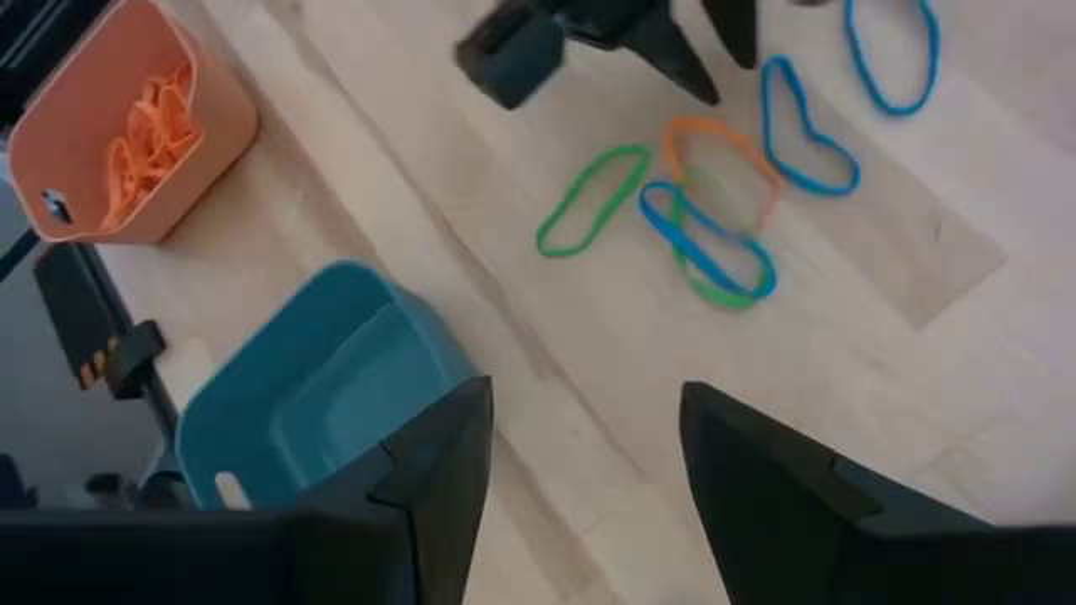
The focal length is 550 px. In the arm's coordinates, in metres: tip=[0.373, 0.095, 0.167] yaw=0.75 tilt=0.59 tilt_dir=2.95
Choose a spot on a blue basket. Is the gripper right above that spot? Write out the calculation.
Blue basket: pixel (353, 360)
Spot straight below the gripper: (687, 377)
Offset right in the picture ≈ -0.193 m
Offset up in the picture ≈ 0.009 m
Picture right, in the arm's axes = (cos(yaw), sin(yaw)) = (cos(0.75), sin(0.75)) = (0.732, 0.682)
Picture up, in the arm's axes = (-sin(yaw), cos(yaw)) = (-0.682, 0.732)
Move = offset right · picture right + offset up · picture up = -0.193 · (0.732, 0.682) + 0.009 · (-0.682, 0.732) = (-0.147, -0.125) m
New position = tip + move = (0.373, 0.095) + (-0.147, -0.125) = (0.226, -0.030) m
Length of the move = √((-0.147)² + (-0.125)²) = 0.193 m
Lined up (within 0.02 m)? 0.193 ≥ 0.02, so no
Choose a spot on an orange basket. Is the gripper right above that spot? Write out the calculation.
Orange basket: pixel (137, 47)
Spot straight below the gripper: (687, 377)
Offset right in the picture ≈ -0.347 m
Offset up in the picture ≈ 0.218 m
Picture right, in the arm's axes = (cos(yaw), sin(yaw)) = (cos(0.75), sin(0.75)) = (0.732, 0.682)
Picture up, in the arm's axes = (-sin(yaw), cos(yaw)) = (-0.682, 0.732)
Move = offset right · picture right + offset up · picture up = -0.347 · (0.732, 0.682) + 0.218 · (-0.682, 0.732) = (-0.403, -0.077) m
New position = tip + move = (0.373, 0.095) + (-0.403, -0.077) = (-0.030, 0.018) m
Length of the move = √((-0.403)² + (-0.077)²) = 0.410 m
Lined up (within 0.02 m)? 0.410 ≥ 0.02, so no
